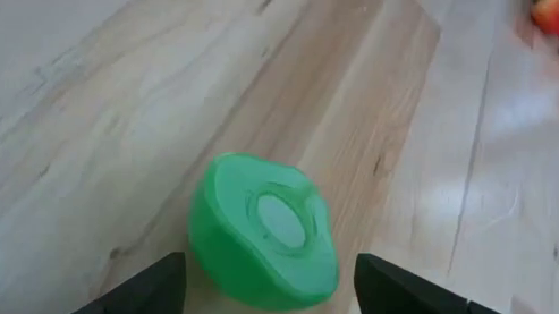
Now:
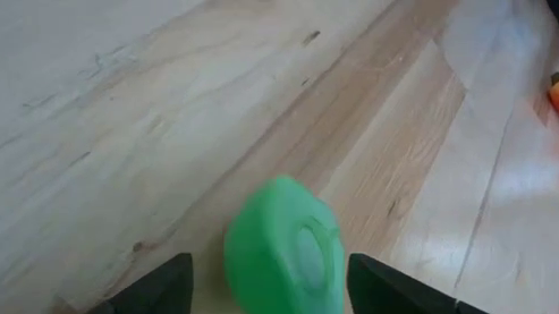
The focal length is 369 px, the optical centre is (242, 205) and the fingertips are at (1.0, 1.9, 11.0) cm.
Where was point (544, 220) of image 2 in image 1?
[544, 148]
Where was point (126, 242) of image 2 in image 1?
[101, 251]
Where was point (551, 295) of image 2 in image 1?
out of view
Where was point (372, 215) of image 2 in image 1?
[357, 174]
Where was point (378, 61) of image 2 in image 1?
[340, 16]
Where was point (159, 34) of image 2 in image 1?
[100, 33]
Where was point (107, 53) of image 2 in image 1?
[48, 64]
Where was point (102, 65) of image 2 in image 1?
[45, 76]
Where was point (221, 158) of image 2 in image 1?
[188, 147]
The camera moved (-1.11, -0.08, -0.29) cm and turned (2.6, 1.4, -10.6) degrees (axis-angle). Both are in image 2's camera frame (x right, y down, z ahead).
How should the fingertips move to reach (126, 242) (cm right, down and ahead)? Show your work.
In image 1: (101, 251)
Lens distortion: small
Corrected for the turn = (101, 251) rotated by (-2.6, -1.4, 10.6) degrees = (82, 241)
Shift in x = 82 - 126 = -44 px
Pixels from centre = 82 - 242 = -160 px
Depth = (focal length * move right - pixels from centre * move ahead) / shift = (369 * (-1.11) - (-160) * (-0.29)) / (-44) = (-409.59 - 46.4) / (-44) = -455.99 / (-44) = 10.4 cm
Right of the camera = (x - centre x) * depth / focal length = (126 - 242) * 10.4 / 369 = -3.3 cm
Down from the camera = (y - centre y) * depth / focal length = (242 - 205) * 10.4 / 369 = 1.0 cm
From the fingertips = (right, down, depth) - fingertips = (-3.3, 1.0, 10.4) - (1.0, 1.9, 11.0) = (-4.3, -0.9, -0.6) cm
Is that point where the fingertips would close? maybe
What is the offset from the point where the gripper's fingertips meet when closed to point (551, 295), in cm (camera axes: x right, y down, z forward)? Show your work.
In image 1: out of view, so can't triangulate
Estimated depth ~ 23.4 cm
Right of the camera ~ 19.9 cm
Down from the camera ~ 5.8 cm
From the fingertips = (right, down, depth) - fingertips = (19.9, 5.8, 23.4) - (1.0, 1.9, 11.0) = (18.9, 3.9, 12.4) cm
Is that point where the fingertips would close? no
